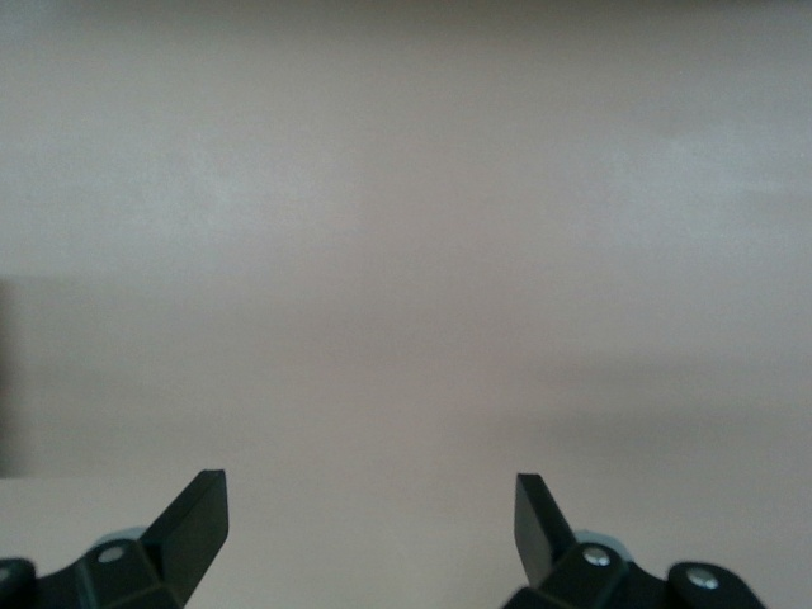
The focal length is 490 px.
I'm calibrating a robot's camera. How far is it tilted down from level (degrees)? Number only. 84
